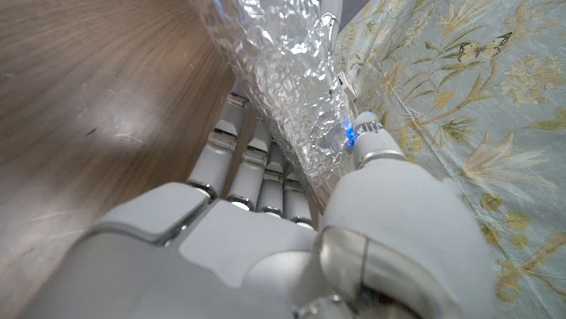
1. So how far away from us is the surface at (186, 48) in this picture?
The z-distance from the camera to the surface at (186, 48) is 10.6 inches.
2. Can you see whether the surface at (215, 233) or the surface at (404, 129) is farther from the camera?
Of the surface at (215, 233) and the surface at (404, 129), the camera is farther from the surface at (404, 129).
3. In the actual world, the surface at (215, 233) is how far from the surface at (404, 129)?
The distance separating the surface at (215, 233) and the surface at (404, 129) is roughly 23.0 inches.
4. From the camera, how far is the surface at (79, 73)?
The surface at (79, 73) sits 6.3 inches from the camera.
5. Of the two, the surface at (269, 143) and the surface at (200, 105), which one is farther back?
Depth comparison of the surface at (269, 143) and the surface at (200, 105): the farther is the surface at (200, 105).
6. Would you say the surface at (133, 98) lies more than 20 inches from where the camera is? Yes or no?
No
7. If you stretched a string from the surface at (269, 143) straight to the surface at (186, 48), how long would it be?
As the crow flies, the surface at (269, 143) to the surface at (186, 48) is 9.2 inches.
